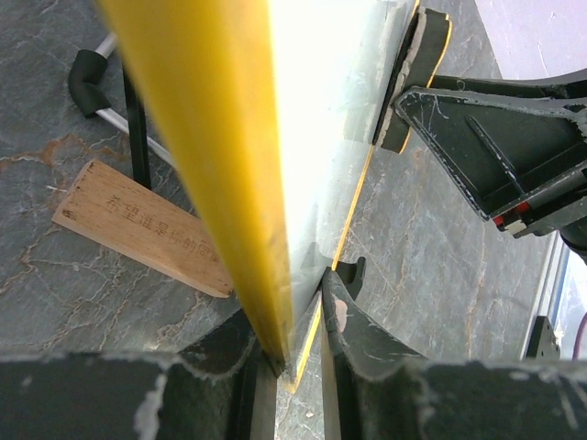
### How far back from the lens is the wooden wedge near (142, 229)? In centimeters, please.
It's roughly 15.4 centimeters from the lens.

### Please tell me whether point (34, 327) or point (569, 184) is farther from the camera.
Point (569, 184) lies farther out.

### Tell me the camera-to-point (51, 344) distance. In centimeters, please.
Estimated at 14.2 centimeters.

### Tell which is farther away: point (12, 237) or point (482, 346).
I'd go with point (482, 346).

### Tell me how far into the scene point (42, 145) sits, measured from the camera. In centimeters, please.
14.7 centimeters.

